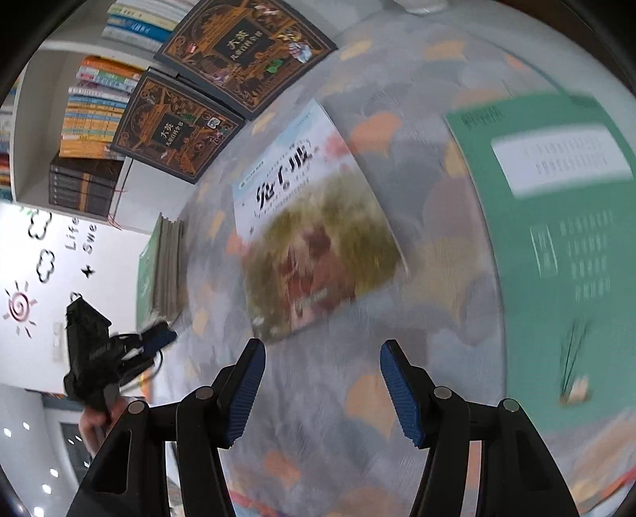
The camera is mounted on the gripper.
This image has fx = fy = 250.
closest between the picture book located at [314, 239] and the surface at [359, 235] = The surface at [359, 235].
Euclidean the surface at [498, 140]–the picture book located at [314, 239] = 16.7 centimeters.
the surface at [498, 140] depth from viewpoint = 11.3 centimeters.
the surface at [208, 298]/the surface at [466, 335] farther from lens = The surface at [208, 298].
